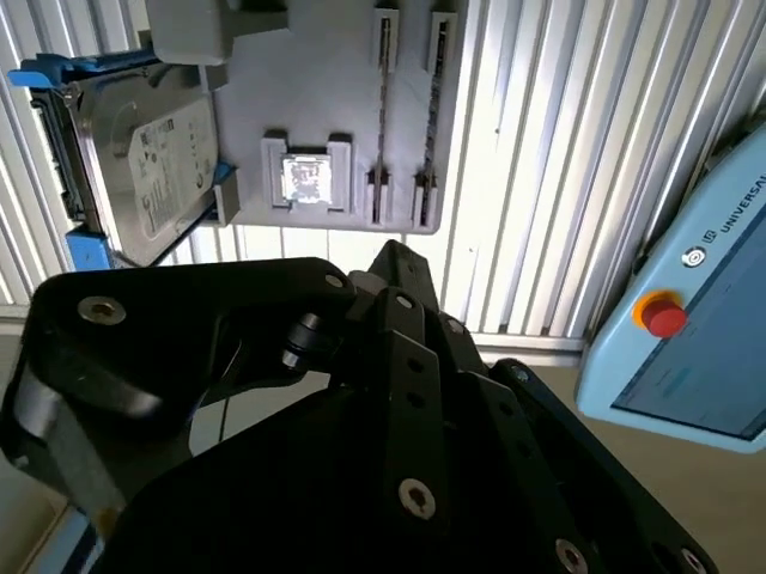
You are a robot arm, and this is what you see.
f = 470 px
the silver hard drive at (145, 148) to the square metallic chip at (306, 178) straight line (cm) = 12.3
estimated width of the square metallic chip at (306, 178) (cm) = 3.6
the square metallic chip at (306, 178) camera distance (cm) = 34.9
